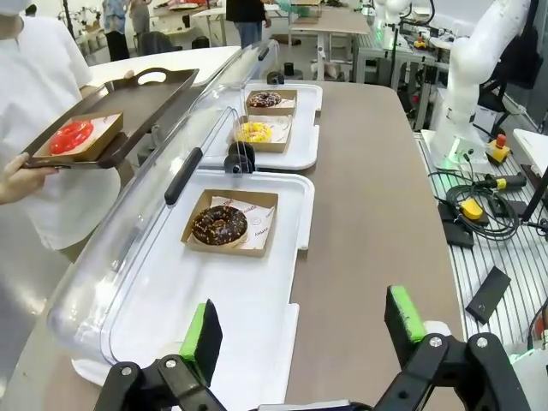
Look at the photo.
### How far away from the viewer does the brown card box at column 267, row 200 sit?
0.561 m.

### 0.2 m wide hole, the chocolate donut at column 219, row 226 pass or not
yes

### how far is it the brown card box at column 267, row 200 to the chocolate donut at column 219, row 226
About 0.104 m, straight-line.

